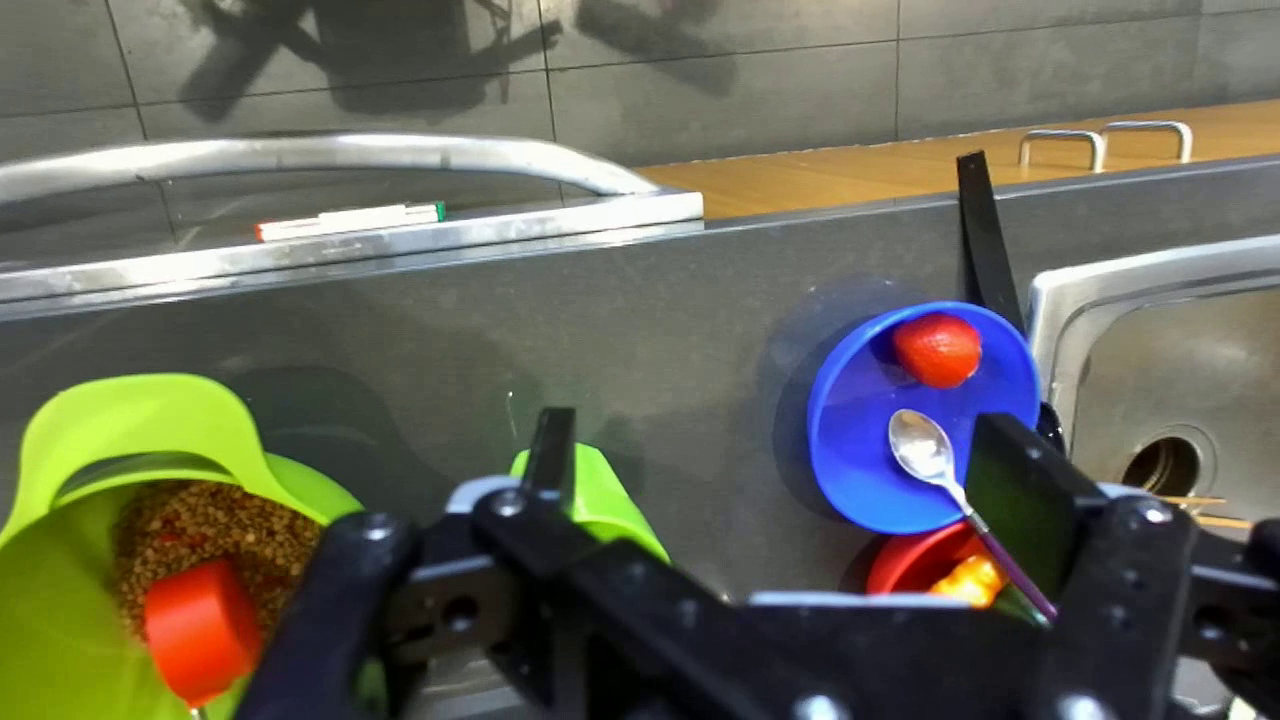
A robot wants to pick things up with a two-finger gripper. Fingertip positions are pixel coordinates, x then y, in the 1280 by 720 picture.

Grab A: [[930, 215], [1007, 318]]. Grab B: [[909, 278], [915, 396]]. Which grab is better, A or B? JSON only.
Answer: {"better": "B", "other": "slips"}

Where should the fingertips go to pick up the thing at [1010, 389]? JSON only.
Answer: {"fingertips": [[903, 393], [978, 289]]}

